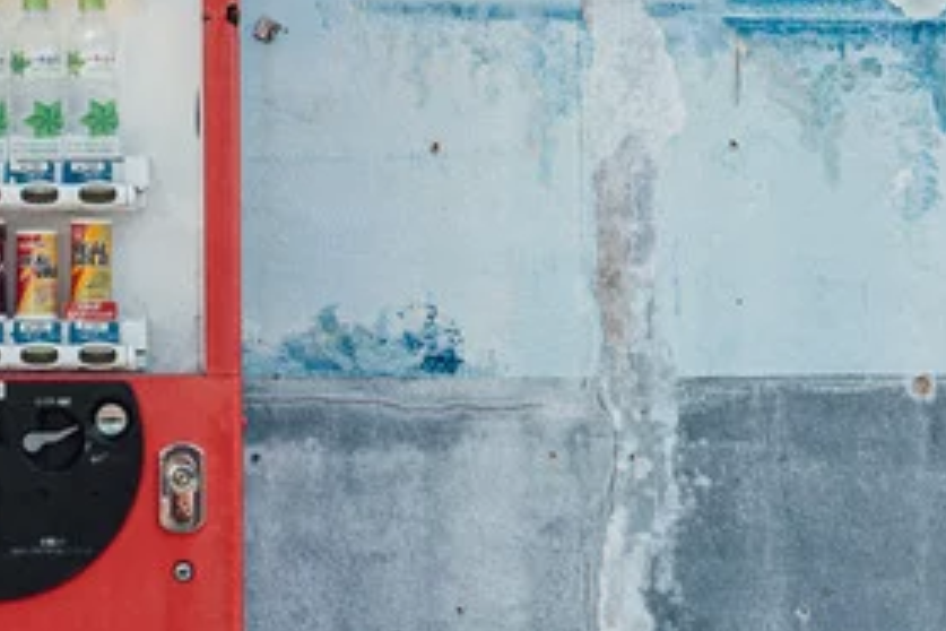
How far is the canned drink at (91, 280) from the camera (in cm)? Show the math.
Endpoints: (91, 221), (91, 326)
Real size ~ 14.8 cm
Size in the image = 326 - 221 = 105 px
Focal length ~ 2740 px
Distance from the camera = focal length * real size / size in the image = 2740 * 14.8 / 105 = 386.2 cm
